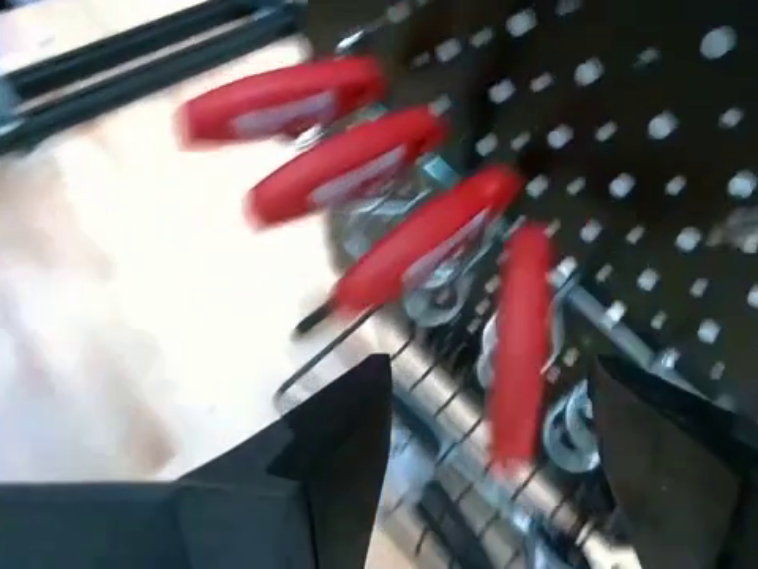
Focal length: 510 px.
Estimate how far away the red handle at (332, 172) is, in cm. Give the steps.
Real size ≈ 7.6 cm
Endpoints: (248, 209), (444, 125)
Size in the image = sqrt((444 - 248)^2 + (209 - 125)^2) = 213 px
Depth = focal length * real size / size in the image = 510 * 7.6 / 213 = 18.2 cm
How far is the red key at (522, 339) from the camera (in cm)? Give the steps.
Real size ≈ 7.5 cm
Endpoints: (512, 464), (533, 225)
Size in the image = sqrt((533 - 512)^2 + (464 - 225)^2) = 240 px
Depth = focal length * real size / size in the image = 510 * 7.5 / 240 = 15.9 cm
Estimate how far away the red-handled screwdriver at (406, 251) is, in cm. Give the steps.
Real size ≈ 1.9 cm
Endpoints: (392, 231), (425, 277)
Size in the image = sqrt((425 - 392)^2 + (277 - 231)^2) = 57 px
Depth = focal length * real size / size in the image = 510 * 1.9 / 57 = 17.0 cm
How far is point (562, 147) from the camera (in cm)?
16.3
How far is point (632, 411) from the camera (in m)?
0.084
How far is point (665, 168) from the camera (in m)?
0.140
